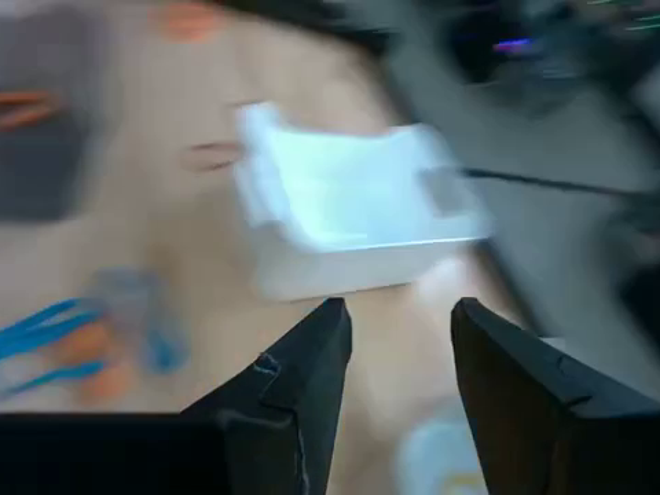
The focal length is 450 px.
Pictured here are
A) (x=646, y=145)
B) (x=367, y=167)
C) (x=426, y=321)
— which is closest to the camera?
(x=426, y=321)

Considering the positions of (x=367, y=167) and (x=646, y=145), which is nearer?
(x=367, y=167)

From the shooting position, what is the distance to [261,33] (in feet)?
1.871

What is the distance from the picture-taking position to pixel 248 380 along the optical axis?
68mm

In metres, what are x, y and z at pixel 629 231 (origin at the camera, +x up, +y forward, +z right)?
(0.103, 2.760, 1.949)

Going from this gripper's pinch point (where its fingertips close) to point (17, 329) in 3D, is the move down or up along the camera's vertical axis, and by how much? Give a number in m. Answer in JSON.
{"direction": "down", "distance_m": 0.027}

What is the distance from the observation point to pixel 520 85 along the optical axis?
332.3 cm

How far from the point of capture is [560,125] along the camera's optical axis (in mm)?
3633

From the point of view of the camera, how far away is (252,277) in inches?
13.80

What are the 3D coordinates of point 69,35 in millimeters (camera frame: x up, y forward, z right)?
(184, 404, -225)

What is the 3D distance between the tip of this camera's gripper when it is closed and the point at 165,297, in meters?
0.242

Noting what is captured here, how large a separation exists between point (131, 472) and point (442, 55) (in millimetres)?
3706

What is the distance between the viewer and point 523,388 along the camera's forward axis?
6.8cm

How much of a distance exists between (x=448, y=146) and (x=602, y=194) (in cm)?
151.8

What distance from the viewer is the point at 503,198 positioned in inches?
97.36

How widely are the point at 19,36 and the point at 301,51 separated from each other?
310 mm

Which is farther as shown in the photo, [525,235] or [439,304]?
[525,235]

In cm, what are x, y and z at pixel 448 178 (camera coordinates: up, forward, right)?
(6.6, 41.8, 11.3)

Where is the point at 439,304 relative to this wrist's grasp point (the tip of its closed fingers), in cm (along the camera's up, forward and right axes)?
(-3.7, 32.0, 8.7)

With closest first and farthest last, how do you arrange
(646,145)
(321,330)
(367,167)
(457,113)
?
(321,330), (367,167), (457,113), (646,145)

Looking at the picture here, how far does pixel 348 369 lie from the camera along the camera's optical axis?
341mm

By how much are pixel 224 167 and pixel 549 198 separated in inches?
109.36

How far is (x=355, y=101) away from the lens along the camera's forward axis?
22.73 inches

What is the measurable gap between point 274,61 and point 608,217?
3167mm

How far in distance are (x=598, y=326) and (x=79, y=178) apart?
2.403m

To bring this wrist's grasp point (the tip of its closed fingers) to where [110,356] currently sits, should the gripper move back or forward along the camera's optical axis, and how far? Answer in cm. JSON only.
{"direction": "forward", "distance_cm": 16.5}
